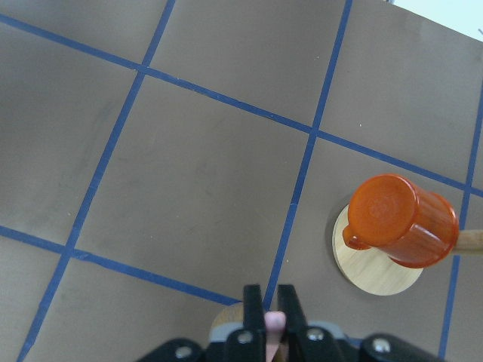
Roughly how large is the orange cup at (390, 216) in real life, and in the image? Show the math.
True size ~ 9.6 cm
Edge pixels: (349, 202), (456, 239)
Apparent size = sqrt((456 - 349)**2 + (239 - 202)**2) = 113 px
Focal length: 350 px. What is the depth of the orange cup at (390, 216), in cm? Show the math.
Depth = focal length * true size / apparent size = 350 * 9.6 / 113 = 29.7 cm
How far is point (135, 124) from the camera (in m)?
0.435
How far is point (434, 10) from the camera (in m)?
0.540
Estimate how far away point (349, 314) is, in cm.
43.4
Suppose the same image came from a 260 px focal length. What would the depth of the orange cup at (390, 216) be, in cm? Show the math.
Depth = focal length * true size / apparent size = 260 * 9.6 / 113 = 22.1 cm
